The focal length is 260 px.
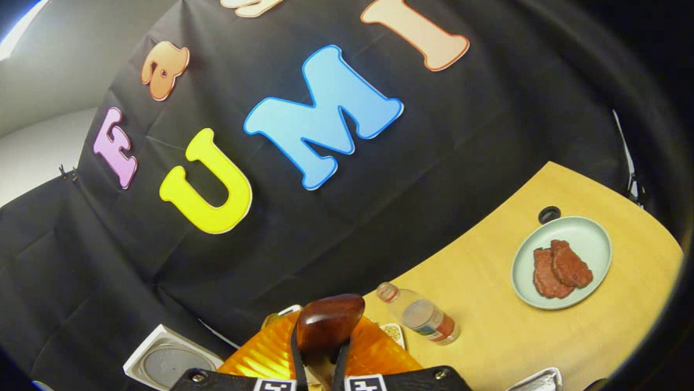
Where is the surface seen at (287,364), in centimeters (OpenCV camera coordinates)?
(-2.1, 7.3, 7.4)

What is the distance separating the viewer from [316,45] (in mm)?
556

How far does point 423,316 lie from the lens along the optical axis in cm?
32.6

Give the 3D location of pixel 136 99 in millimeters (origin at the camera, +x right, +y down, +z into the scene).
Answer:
(-733, -406, 595)

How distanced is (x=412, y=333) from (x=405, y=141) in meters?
0.512

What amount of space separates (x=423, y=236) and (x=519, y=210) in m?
0.292

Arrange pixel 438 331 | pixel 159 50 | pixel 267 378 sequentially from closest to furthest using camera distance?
pixel 267 378 < pixel 438 331 < pixel 159 50

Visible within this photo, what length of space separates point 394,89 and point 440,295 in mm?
562

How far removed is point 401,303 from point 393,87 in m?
0.547

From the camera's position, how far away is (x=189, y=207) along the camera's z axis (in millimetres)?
696

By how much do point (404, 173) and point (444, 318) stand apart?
420mm

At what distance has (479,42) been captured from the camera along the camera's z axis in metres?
0.501

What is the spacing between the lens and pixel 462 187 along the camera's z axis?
64.5 centimetres

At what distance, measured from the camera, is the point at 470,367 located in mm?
282

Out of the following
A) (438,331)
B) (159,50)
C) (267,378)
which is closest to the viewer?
(267,378)

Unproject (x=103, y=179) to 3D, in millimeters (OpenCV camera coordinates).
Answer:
(-999, -88, 669)

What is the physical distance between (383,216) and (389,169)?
0.481 ft

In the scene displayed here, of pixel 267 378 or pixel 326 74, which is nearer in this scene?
pixel 267 378

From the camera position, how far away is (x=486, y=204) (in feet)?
2.140

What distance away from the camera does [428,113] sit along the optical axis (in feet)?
1.944

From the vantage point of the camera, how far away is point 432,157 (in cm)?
62.8

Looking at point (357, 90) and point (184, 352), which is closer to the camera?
point (184, 352)
